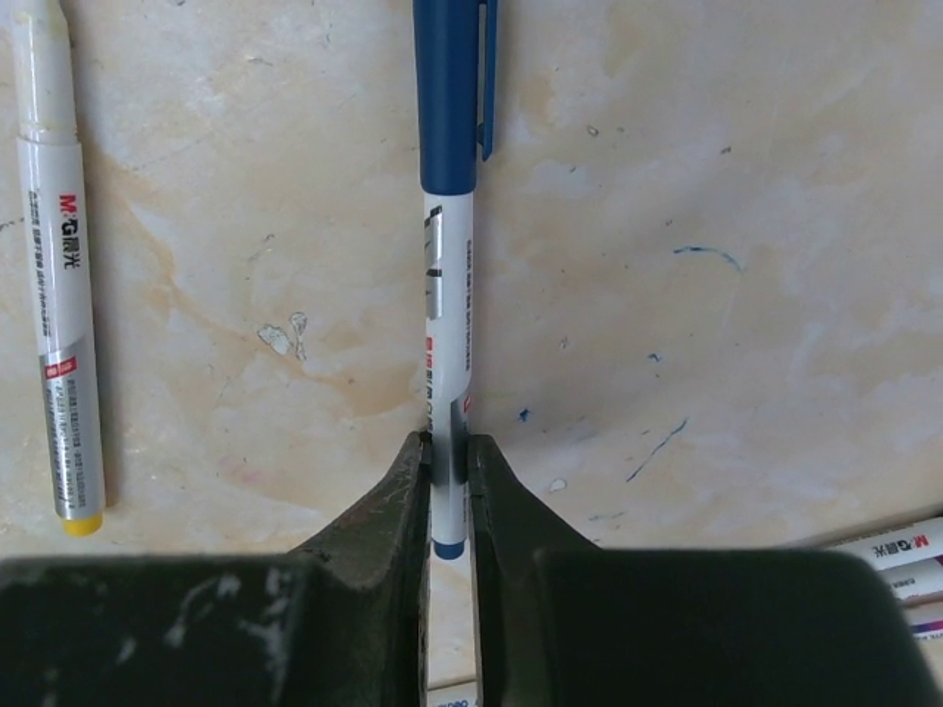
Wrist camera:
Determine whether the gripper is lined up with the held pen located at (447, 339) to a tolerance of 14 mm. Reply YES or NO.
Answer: NO
